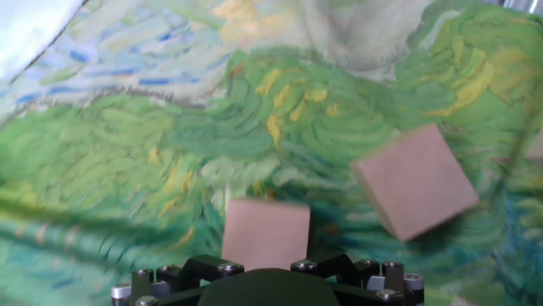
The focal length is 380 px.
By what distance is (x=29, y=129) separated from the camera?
0.331m

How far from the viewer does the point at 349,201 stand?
1.011 feet

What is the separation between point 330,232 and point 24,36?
0.311 metres

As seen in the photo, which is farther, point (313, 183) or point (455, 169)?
point (313, 183)

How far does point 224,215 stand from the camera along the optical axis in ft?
1.024

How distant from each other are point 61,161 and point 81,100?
5.4 cm

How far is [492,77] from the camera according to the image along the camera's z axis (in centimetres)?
30.0

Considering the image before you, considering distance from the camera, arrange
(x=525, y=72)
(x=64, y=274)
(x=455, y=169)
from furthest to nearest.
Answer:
(x=64, y=274)
(x=525, y=72)
(x=455, y=169)

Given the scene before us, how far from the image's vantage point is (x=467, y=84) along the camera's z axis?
30.6 cm

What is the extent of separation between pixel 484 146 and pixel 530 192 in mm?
53

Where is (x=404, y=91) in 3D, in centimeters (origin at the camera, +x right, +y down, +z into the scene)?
(10.5, -4.7, 31.0)

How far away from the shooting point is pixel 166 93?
0.325m

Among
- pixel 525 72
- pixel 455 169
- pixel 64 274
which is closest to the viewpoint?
pixel 455 169

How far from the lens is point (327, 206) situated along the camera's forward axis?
1.014 ft

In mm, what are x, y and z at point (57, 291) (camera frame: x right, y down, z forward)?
(-178, 117, 316)

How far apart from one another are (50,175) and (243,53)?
193 mm

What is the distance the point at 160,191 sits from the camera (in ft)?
1.044

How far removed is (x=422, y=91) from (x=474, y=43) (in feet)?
0.179

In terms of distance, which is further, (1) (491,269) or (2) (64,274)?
(2) (64,274)

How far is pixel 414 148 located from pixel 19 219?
309 millimetres

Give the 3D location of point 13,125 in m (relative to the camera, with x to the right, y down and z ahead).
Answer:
(-0.225, -0.021, 0.332)

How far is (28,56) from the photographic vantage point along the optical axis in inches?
13.14

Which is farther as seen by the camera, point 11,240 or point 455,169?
point 11,240
